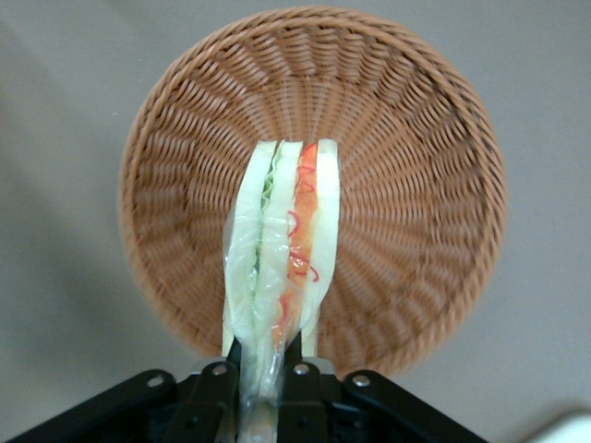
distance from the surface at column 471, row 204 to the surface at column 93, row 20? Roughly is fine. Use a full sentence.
The real-world distance between the surface at column 471, row 204 and the surface at column 93, row 20 is approximately 35 cm.
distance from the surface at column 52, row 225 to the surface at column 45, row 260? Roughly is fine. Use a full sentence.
The real-world distance between the surface at column 52, row 225 and the surface at column 45, row 260 is approximately 4 cm.
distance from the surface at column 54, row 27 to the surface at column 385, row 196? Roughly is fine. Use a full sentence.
The real-world distance between the surface at column 54, row 27 and the surface at column 385, row 196 is approximately 33 cm.
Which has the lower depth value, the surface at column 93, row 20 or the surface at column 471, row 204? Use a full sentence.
In the depth comparison of the surface at column 93, row 20 and the surface at column 471, row 204, the closer one is the surface at column 471, row 204.
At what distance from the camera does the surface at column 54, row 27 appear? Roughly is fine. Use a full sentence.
In this image, the depth of the surface at column 54, row 27 is roughly 32 cm.
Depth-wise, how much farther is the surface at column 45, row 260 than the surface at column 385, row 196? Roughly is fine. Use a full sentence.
The depth offset of the surface at column 45, row 260 relative to the surface at column 385, row 196 is 5 cm.
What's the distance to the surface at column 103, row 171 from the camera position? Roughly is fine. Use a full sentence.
From where the picture was taken, the surface at column 103, row 171 is about 33 cm away.
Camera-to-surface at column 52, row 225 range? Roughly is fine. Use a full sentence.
The camera is separated from the surface at column 52, row 225 by 34 cm.
